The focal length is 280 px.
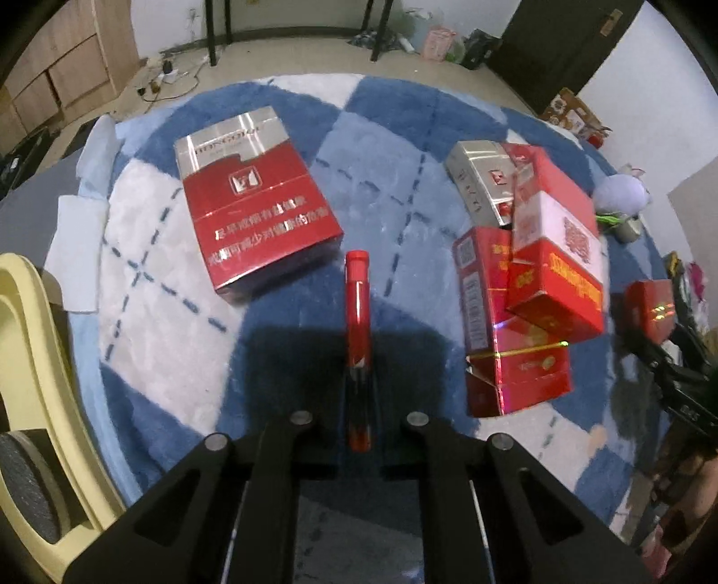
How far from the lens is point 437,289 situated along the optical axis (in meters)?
0.137

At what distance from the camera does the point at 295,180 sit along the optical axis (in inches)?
4.37

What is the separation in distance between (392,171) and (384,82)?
0.350 ft

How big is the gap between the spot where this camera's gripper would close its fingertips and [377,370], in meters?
0.028

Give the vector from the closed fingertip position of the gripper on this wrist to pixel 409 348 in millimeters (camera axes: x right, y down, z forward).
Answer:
(26, -9, -4)

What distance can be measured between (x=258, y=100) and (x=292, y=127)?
45 millimetres

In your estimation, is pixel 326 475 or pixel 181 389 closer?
pixel 326 475

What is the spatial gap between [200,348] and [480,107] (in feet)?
0.945

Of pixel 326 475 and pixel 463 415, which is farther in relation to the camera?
pixel 463 415

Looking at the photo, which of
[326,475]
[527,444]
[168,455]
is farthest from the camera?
[527,444]

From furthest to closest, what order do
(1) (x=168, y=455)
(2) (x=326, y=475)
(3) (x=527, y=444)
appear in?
1. (3) (x=527, y=444)
2. (1) (x=168, y=455)
3. (2) (x=326, y=475)

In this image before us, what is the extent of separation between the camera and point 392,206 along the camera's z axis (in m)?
0.145

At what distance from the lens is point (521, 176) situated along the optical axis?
0.417ft

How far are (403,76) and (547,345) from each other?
5.041 ft

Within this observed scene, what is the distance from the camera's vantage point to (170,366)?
0.342 ft

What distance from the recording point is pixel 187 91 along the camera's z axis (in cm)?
79.8

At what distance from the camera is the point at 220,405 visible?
10.5 cm

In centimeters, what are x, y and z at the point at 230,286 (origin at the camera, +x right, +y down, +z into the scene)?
(-4.9, -0.3, 10.0)

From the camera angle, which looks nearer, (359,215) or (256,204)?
(256,204)

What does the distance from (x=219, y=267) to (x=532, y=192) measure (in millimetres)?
151

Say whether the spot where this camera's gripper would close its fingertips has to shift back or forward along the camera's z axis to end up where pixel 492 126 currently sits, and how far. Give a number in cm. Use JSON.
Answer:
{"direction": "forward", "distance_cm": 5.7}

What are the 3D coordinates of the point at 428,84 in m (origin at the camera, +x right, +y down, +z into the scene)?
(0.391, -1.124, 1.118)

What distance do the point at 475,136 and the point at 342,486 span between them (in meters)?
0.247

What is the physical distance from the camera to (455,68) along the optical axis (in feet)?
4.207

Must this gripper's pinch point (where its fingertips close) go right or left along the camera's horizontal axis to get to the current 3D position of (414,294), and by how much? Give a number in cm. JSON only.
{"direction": "right", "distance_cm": 2.9}

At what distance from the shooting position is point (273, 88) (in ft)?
0.523

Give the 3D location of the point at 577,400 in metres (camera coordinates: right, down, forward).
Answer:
(0.158, 0.075, 0.137)
